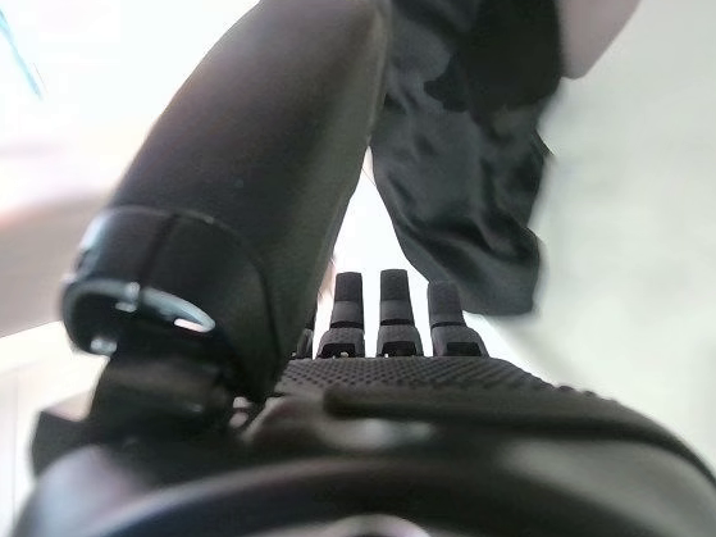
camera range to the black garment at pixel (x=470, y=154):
13in
